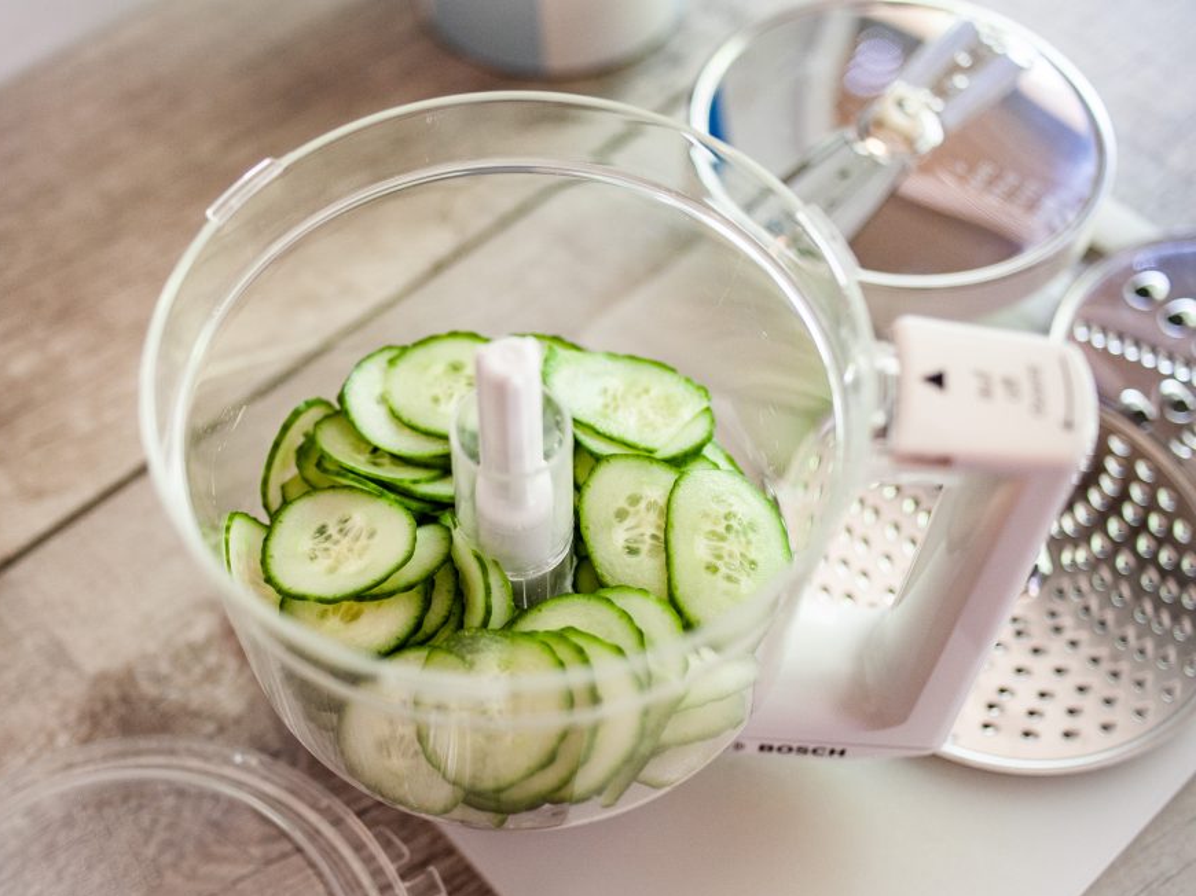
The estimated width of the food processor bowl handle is 41 mm.
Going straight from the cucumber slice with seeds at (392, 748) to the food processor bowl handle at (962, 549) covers 138 mm.
